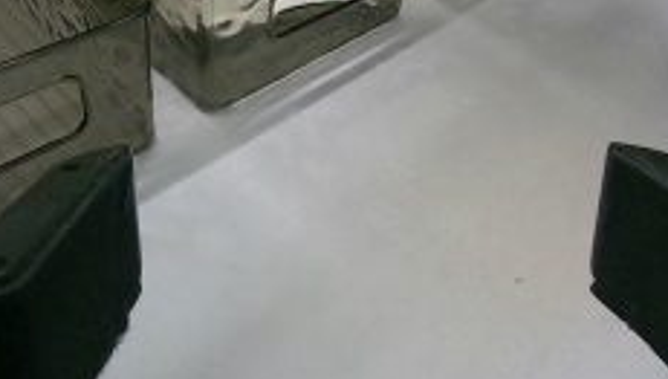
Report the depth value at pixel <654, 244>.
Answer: 0.08 m
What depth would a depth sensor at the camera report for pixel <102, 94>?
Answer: 0.24 m
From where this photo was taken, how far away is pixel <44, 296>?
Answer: 0.07 m
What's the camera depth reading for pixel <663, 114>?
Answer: 0.36 m
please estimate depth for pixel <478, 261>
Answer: 0.27 m
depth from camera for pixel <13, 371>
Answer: 0.06 m
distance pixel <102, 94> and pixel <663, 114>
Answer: 0.30 m
